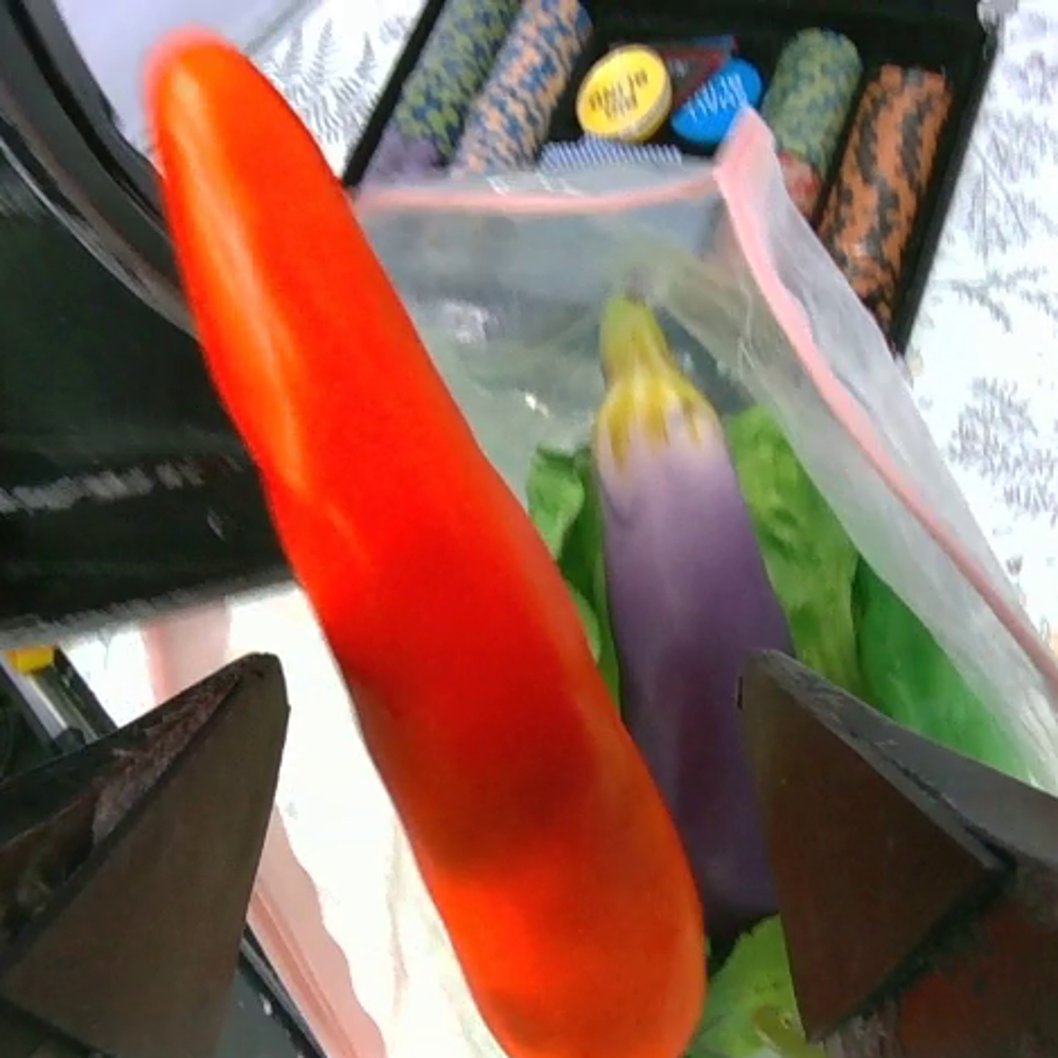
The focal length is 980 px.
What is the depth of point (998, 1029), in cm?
7.0
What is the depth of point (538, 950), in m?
0.133
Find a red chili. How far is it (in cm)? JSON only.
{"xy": [549, 847], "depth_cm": 12.8}
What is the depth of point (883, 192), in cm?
42.5
